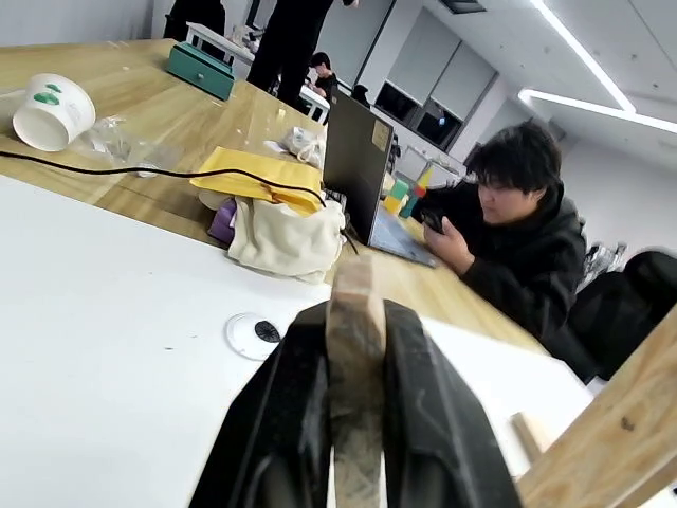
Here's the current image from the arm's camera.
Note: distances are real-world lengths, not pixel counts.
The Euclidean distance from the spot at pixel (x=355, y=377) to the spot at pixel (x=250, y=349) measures 25.1 cm.
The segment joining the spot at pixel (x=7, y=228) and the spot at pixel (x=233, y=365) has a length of 22.2 cm.
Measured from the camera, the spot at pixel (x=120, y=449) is 18.8 cm away.
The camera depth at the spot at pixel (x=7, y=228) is 26.6 cm.
